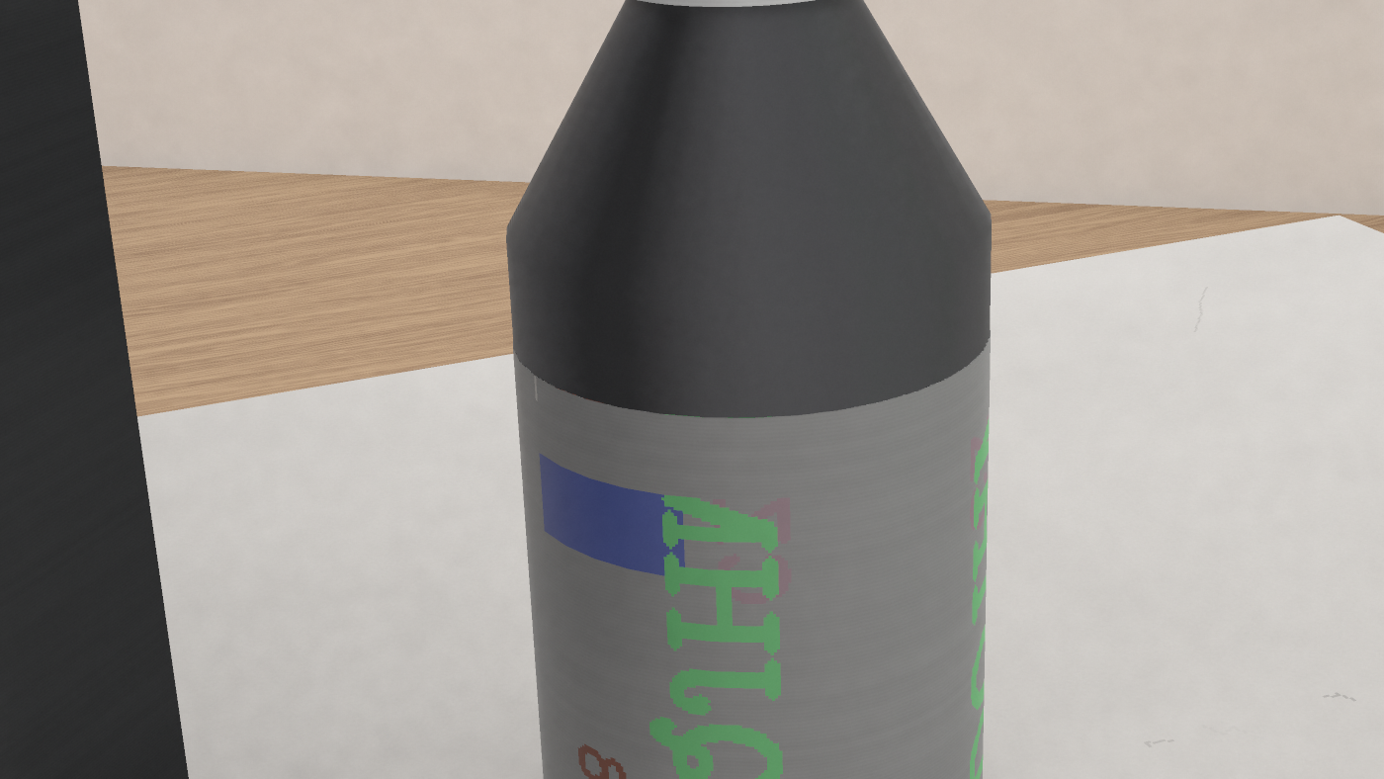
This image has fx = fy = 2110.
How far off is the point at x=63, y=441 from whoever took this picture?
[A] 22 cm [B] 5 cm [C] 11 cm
A
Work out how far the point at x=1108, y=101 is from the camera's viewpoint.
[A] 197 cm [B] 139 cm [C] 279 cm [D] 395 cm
C
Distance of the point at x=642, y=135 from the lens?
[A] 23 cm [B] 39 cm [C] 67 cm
A
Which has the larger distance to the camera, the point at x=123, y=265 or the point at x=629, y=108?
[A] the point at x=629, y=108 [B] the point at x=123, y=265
B
